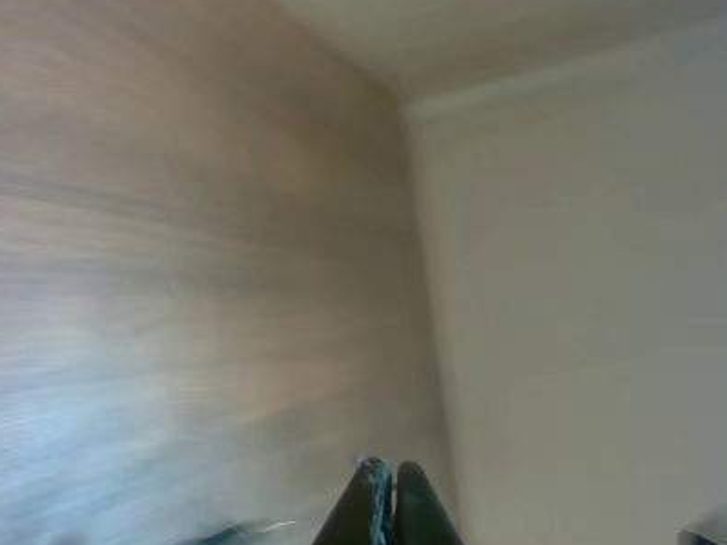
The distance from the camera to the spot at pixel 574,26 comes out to 70.8 centimetres.
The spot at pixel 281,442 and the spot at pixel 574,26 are 59.0 centimetres apart.
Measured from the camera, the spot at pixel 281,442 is 48.8 centimetres away.
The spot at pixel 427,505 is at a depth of 7.4 centimetres.
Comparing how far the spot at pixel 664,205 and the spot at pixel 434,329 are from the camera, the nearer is the spot at pixel 664,205.
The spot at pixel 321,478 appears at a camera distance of 53.2 centimetres.
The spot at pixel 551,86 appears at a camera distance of 80.1 centimetres.
